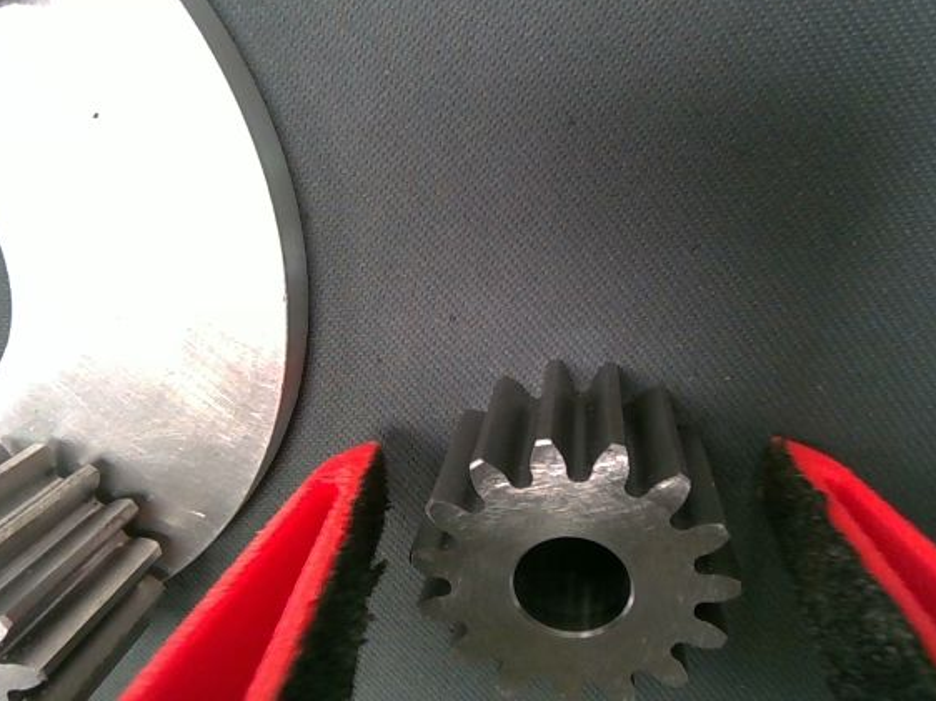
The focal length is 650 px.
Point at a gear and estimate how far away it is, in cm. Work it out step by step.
Location: (575, 510)
Endpoints: (427, 575), (717, 497)
Size in the image = √((717 − 427)² + (575 − 497)²) = 300 px
Actual size ≈ 3.7 cm
Distance from the camera = focal length × actual size ÷ size in the image = 650 × 3.7 ÷ 300 = 8.0 cm
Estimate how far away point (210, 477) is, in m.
0.099
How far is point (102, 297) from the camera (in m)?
0.091
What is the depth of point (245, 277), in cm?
8.9
